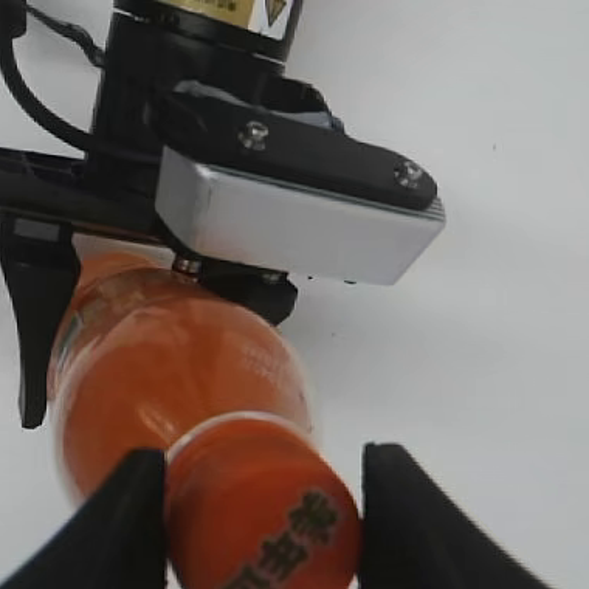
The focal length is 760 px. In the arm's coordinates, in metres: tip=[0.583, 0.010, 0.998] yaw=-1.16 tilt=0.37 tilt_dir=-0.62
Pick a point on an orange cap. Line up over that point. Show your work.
Orange cap: at (267, 552)
Spot straight below the gripper: (267, 507)
Offset right in the image: about -0.004 m
Offset up in the image: about -0.002 m
Image right, in the arm's axes = (cos(yaw), sin(yaw)) = (cos(-1.16), sin(-1.16)) = (0.399, -0.917)
Image up, in the arm's axes = (-sin(yaw), cos(yaw)) = (0.917, 0.399)
Move = offset right * image right + offset up * image up = -0.004 * (0.399, -0.917) + (-0.002) * (0.917, 0.399) = (-0.003, 0.003) m
Target = tip + move = (0.583, 0.010) + (-0.003, 0.003) = (0.580, 0.013) m
Distance to move = sqrt((-0.003)^2 + 0.003^2) = 0.004 m
Already lined up (within 0.02 m)? 0.004 < 0.02, so yes
